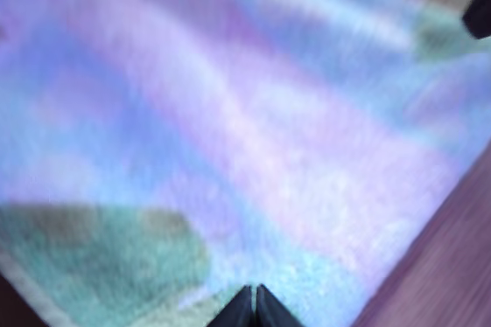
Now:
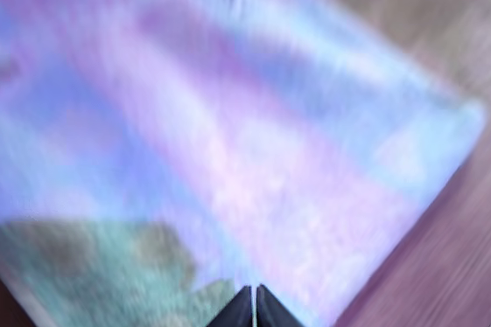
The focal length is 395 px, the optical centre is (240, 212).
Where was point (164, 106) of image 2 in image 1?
[169, 68]
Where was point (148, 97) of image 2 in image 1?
[152, 58]
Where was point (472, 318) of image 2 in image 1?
out of view
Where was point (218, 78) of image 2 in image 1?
[229, 38]
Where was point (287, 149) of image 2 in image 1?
[307, 115]
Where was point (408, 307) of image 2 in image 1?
[449, 287]
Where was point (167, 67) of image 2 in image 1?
[172, 27]
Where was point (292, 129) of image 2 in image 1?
[312, 94]
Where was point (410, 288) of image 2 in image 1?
[450, 267]
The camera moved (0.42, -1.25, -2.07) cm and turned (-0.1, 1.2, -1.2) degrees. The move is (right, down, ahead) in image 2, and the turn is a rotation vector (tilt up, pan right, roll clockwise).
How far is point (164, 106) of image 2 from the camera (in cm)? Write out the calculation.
Match in image 1: (169, 68)
Lens distortion: small
With the camera's turn undone = (169, 68) rotated by (0.1, -1.2, 1.2) degrees = (163, 65)
Shift in y = 65 - 106 = -41 px
Pixels from centre = 65 - 212 = -147 px
Depth = (focal length * move down - pixels from centre * move ahead) / shift = (395 * (-1.25) - (-147) * (-2.07)) / (-41) = (-493.75 - 304.29) / (-41) = -798.04 / (-41) = 19.5 cm
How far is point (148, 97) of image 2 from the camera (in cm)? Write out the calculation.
Match in image 1: (152, 58)
Lens distortion: small
With the camera's turn undone = (152, 58) rotated by (0.1, -1.2, 1.2) degrees = (146, 55)
Shift in y = 55 - 97 = -42 px
Pixels from centre = 55 - 212 = -157 px
Depth = (focal length * move down - pixels from centre * move ahead) / shift = (395 * (-1.25) - (-157) * (-2.07)) / (-42) = (-493.75 - 324.99) / (-42) = -818.74 / (-42) = 19.5 cm
